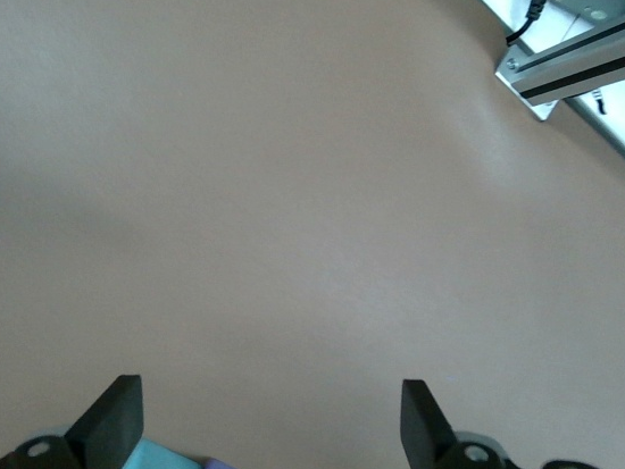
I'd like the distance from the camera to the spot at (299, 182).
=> 421 millimeters
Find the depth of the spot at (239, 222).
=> 407 millimeters
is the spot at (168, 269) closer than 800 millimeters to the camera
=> yes
